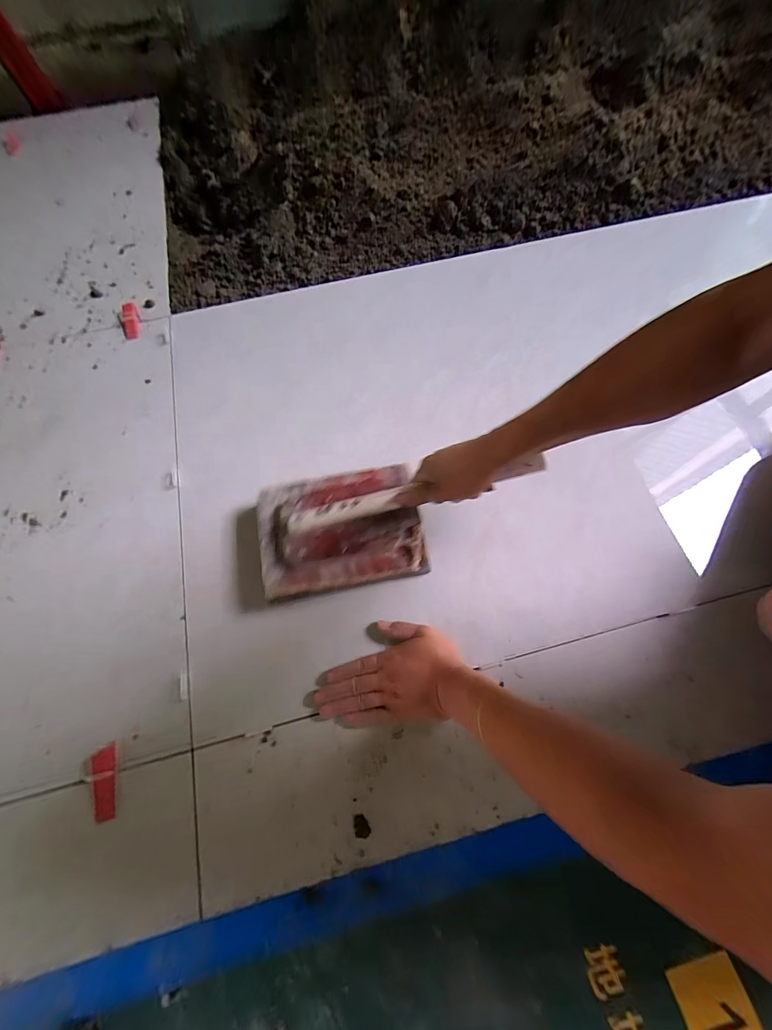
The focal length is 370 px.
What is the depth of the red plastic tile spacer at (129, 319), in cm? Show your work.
Opposite edges: (128, 302), (133, 340)
True span parallel to the image plane ≈ 7.2 cm
Span in pixels = sqrt((133 - 128)^2 + (340 - 302)^2) = 38 px
Depth = focal length * true span / span in pixels = 370 * 7.2 / 38 = 70.1 cm
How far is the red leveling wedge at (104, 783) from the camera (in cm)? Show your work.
Opposite edges: (103, 746), (103, 823)
True span parallel to the image plane ≈ 8.8 cm
Span in pixels = 823 - 746 = 77 px
Depth = focal length * true span / span in pixels = 370 * 8.8 / 77 = 42.3 cm
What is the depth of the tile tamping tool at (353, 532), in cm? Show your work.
Opposite edges: (258, 547), (422, 520)
True span parallel to the image plane ≈ 21.9 cm
Span in pixels = sqrt((422 - 258)^2 + (547 - 520)^2) = 166 px
Depth = focal length * true span / span in pixels = 370 * 21.9 / 166 = 48.8 cm
